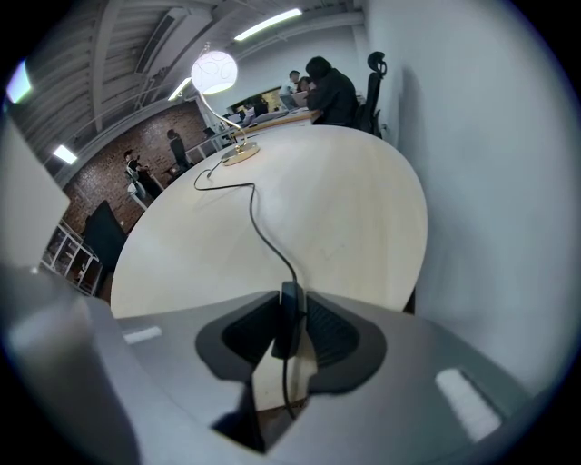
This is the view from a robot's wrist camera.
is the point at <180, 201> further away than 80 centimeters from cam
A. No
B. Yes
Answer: A
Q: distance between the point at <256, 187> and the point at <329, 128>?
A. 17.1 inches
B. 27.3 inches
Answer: A
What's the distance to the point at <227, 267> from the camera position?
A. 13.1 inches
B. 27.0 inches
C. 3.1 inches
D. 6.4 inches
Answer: D
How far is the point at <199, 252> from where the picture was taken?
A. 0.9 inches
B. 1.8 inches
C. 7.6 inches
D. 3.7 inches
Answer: C
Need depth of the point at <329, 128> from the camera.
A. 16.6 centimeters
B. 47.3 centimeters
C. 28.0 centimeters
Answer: B
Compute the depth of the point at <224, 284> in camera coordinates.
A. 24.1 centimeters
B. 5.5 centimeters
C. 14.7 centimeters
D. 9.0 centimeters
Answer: C
